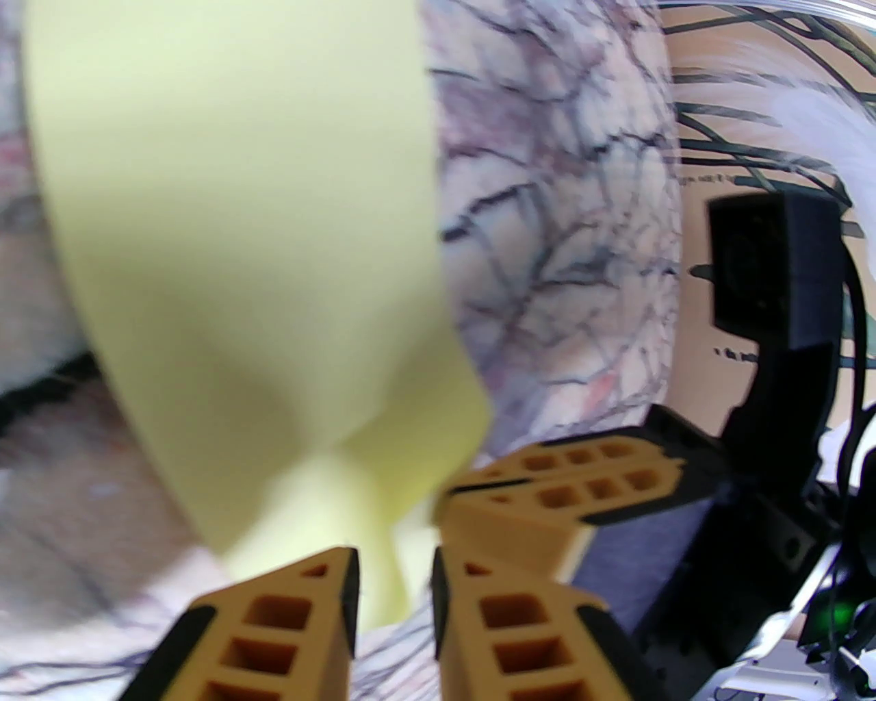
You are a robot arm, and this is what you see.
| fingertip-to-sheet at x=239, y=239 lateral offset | left: 2.7 cm |
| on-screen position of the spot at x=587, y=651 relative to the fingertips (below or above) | below |
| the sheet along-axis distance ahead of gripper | 3.1 cm |
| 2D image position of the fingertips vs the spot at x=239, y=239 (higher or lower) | lower |
